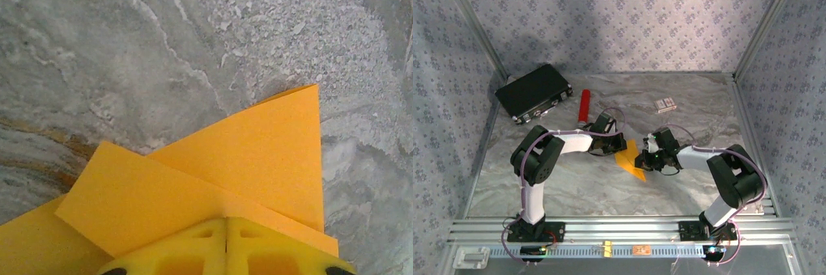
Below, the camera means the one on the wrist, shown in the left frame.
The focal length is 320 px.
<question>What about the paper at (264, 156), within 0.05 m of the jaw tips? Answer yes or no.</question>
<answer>yes</answer>
